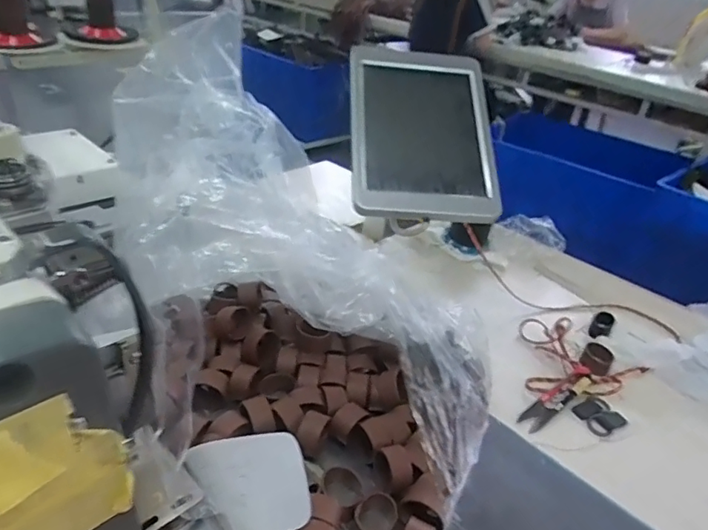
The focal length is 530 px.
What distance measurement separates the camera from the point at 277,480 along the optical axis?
36.8 centimetres

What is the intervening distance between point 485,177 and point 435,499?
12.48 inches

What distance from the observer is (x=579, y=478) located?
44.8 centimetres

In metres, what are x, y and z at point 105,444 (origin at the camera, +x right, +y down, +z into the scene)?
(-0.079, 0.057, 0.168)

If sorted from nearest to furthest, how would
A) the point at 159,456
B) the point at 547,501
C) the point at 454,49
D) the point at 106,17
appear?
the point at 159,456
the point at 547,501
the point at 106,17
the point at 454,49

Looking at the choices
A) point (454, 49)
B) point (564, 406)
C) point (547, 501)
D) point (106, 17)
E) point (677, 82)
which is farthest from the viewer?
point (454, 49)

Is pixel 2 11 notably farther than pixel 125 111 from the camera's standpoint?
Yes

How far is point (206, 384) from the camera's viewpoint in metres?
0.444

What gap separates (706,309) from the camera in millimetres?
648

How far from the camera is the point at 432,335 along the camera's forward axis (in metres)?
0.465

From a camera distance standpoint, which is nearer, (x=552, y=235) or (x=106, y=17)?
(x=552, y=235)

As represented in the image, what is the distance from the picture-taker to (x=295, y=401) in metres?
0.435

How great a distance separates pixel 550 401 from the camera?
521 millimetres

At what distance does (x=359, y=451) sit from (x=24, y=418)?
325mm

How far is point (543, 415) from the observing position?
50.9 cm

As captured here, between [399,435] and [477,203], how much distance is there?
0.773ft

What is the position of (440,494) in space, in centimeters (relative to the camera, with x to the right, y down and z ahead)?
(6.2, 16.4, 38.2)

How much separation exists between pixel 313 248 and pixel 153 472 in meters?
0.208

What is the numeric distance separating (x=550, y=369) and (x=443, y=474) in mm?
232

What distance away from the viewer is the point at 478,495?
0.415 m

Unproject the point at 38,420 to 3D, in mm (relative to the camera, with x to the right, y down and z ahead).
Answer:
(-89, 44, 149)

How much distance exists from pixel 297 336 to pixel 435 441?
0.164 m

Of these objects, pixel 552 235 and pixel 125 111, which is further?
pixel 552 235
